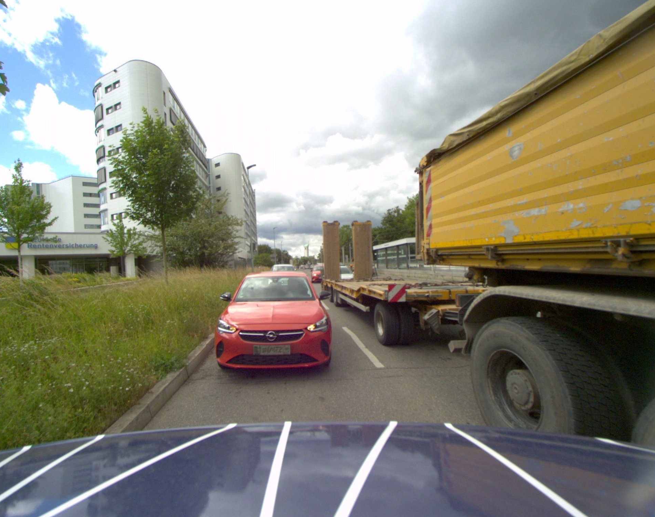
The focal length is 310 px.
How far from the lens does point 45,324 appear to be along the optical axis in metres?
4.99

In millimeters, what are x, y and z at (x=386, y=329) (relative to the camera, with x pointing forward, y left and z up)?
(5432, -956, -1207)

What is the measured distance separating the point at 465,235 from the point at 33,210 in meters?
19.8

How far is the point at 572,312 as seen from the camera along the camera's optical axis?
2.42 metres

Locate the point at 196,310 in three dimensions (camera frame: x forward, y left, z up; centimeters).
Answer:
(711, 316, -126)

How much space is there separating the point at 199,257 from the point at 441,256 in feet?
60.7

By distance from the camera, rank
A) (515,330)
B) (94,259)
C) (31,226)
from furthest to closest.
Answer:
(94,259) > (31,226) > (515,330)

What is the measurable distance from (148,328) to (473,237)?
5.70 m

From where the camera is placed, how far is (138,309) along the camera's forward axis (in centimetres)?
605

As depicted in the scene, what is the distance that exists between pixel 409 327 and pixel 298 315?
80.4 inches

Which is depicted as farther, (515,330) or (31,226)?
(31,226)

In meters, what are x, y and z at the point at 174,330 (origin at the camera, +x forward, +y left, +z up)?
(5.99, 3.14, -1.47)

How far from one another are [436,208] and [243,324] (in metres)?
2.81

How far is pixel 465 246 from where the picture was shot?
2.87 m

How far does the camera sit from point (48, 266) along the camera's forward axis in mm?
39185

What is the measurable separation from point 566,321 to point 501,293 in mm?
834

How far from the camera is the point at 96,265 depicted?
3844 cm

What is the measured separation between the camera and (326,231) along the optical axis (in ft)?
47.6

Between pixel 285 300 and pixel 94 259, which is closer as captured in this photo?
pixel 285 300

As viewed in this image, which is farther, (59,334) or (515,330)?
(59,334)

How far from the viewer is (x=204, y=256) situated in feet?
70.2

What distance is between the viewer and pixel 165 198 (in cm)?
982

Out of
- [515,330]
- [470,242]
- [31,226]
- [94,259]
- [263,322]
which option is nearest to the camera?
[470,242]
